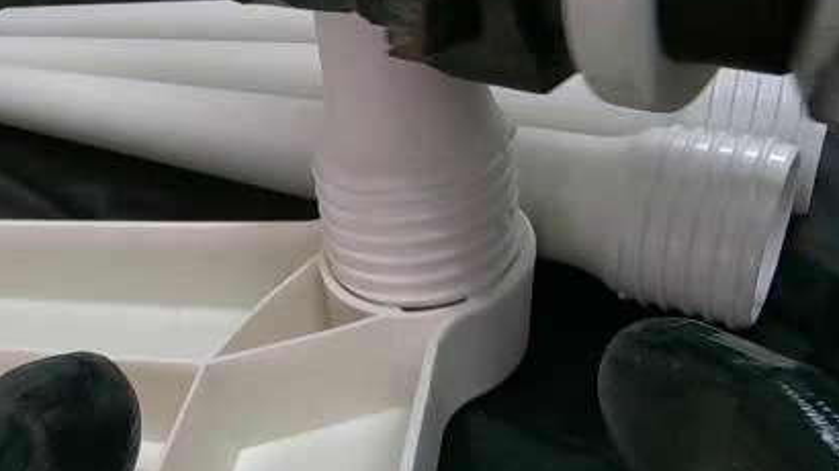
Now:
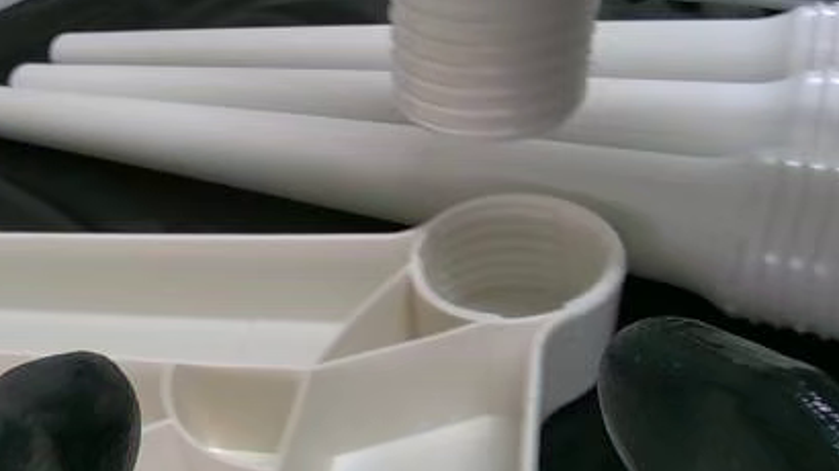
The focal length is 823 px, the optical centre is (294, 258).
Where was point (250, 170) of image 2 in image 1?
[180, 149]
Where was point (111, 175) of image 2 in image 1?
[53, 150]
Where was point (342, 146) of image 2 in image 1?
[265, 126]
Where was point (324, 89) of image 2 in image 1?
[257, 64]
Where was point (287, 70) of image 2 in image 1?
[223, 45]
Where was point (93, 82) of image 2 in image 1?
[35, 57]
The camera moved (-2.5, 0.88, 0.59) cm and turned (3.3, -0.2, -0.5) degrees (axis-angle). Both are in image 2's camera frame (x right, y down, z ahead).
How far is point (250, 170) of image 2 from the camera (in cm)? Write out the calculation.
Match in image 1: (180, 149)
Lens distortion: small
Without the rotation = (180, 149) rotated by (-3.3, 0.2, 0.5) degrees = (184, 196)
Parallax in x = 184 - 250 = -66 px
Pixels from centre = 184 - 294 = -110 px
Depth = (focal length * move right - pixels from centre * move ahead) / parallax = (823 * (-2.5) - (-110) * 0.59) / (-66) = (-2057.5 - (-64.9)) / (-66) = -1992.6 / (-66) = 30.2 cm
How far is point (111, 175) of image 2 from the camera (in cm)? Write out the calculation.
Match in image 1: (53, 150)
Lens distortion: small
Without the rotation = (53, 150) rotated by (-3.3, 0.2, 0.5) degrees = (58, 196)
Parallax in x = 58 - 111 = -53 px
Pixels from centre = 58 - 294 = -236 px
Depth = (focal length * move right - pixels from centre * move ahead) / parallax = (823 * (-2.5) - (-236) * 0.59) / (-53) = (-2057.5 - (-139.24)) / (-53) = -1918.26 / (-53) = 36.2 cm
